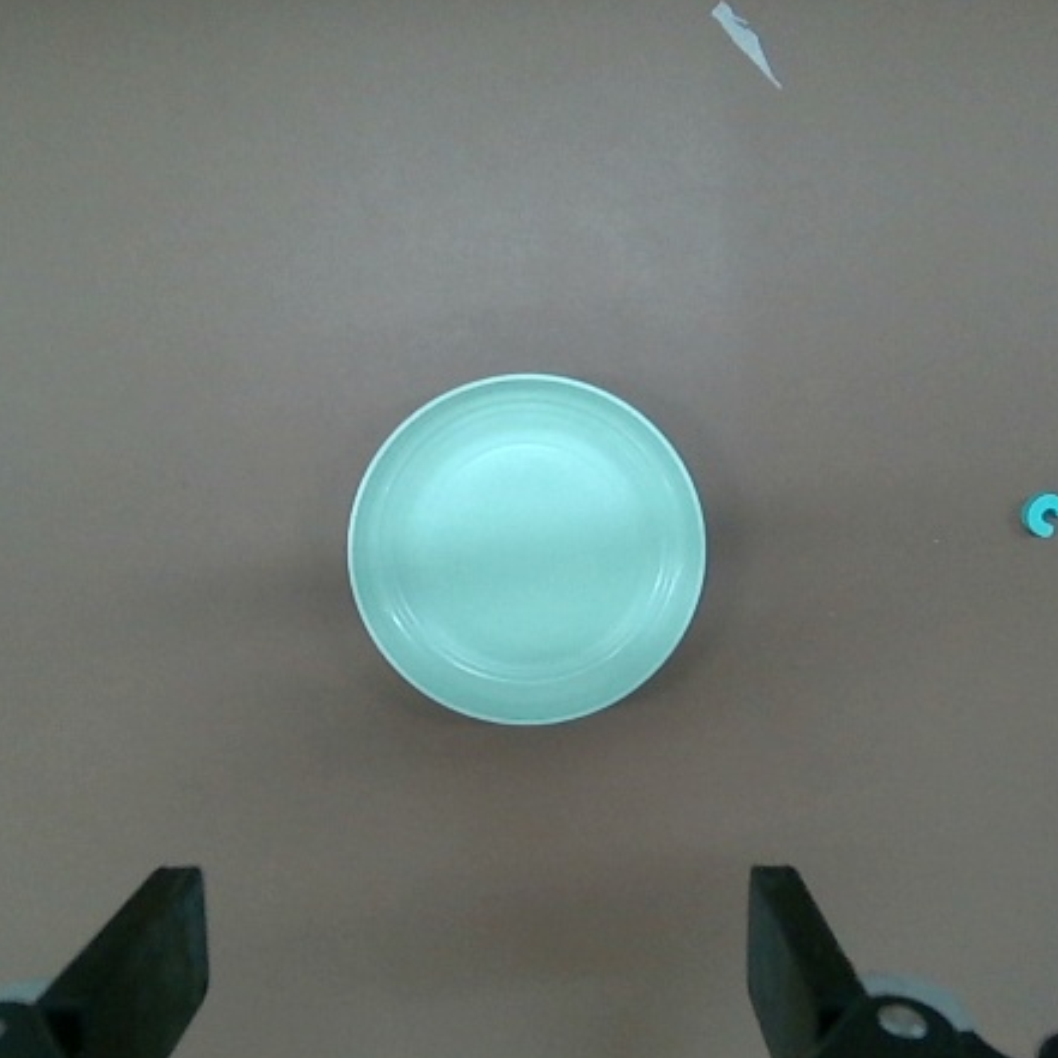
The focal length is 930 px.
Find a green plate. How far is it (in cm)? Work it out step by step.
Location: (526, 531)
Endpoints: (349, 549), (704, 549)
Apparent span = 704 - 349 = 355 px
Real span: about 19.8 cm
Depth = focal length * real span / apparent span = 930 * 19.8 / 355 = 51.9 cm
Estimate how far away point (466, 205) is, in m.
0.509
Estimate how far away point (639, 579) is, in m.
0.539
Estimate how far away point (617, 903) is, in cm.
58.1
